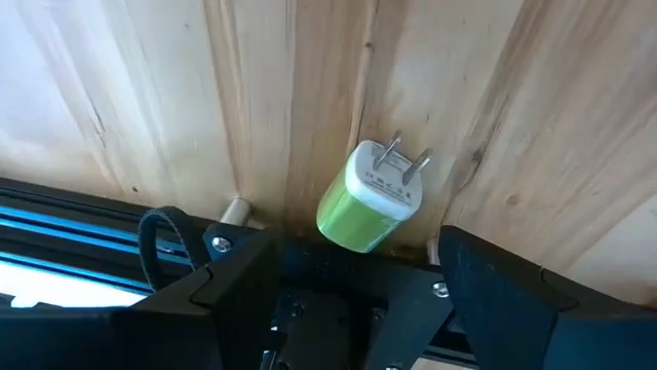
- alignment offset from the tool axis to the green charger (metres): right: 0.00, up: 0.01
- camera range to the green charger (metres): 0.12
